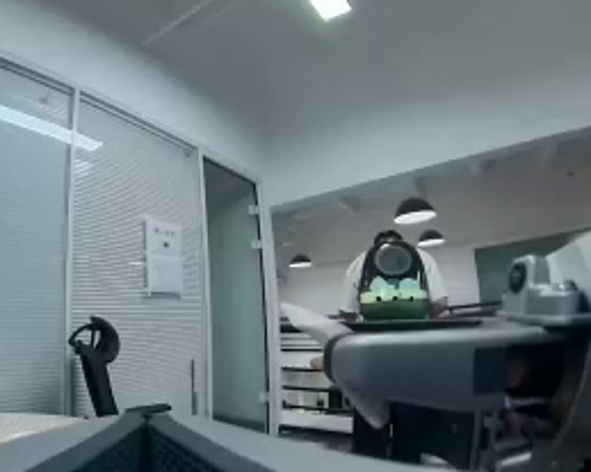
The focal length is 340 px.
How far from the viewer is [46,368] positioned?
3.772ft

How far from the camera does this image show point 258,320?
3.11m

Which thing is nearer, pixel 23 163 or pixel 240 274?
pixel 23 163

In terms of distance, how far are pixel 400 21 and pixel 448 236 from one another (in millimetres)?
4906

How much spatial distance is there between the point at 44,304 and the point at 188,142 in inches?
63.11

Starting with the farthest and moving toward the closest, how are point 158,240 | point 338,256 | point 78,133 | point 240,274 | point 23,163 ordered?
1. point 338,256
2. point 240,274
3. point 158,240
4. point 78,133
5. point 23,163

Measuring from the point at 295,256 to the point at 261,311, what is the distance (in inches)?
84.13

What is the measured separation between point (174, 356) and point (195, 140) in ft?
5.19

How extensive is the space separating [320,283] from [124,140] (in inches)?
149.59

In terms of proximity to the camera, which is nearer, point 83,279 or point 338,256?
point 83,279

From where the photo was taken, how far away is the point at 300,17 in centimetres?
295.0

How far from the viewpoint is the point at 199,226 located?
2370 mm

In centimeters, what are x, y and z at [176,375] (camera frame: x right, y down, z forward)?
(-65.6, 84.9, 191.0)

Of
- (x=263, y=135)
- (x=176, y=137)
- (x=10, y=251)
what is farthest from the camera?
(x=263, y=135)

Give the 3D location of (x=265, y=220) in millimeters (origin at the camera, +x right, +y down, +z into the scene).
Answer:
(-270, -151, 3342)

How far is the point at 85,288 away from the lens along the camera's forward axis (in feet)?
4.64

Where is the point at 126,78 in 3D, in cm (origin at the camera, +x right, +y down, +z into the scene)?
(-100.4, -105.6, 194.5)

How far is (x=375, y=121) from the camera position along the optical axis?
3.17 metres

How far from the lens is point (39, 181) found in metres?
1.26

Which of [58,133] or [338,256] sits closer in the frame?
[58,133]

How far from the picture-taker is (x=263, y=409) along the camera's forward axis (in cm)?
297.8

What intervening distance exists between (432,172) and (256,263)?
167.7 cm

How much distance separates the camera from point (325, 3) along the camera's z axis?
79.48 inches
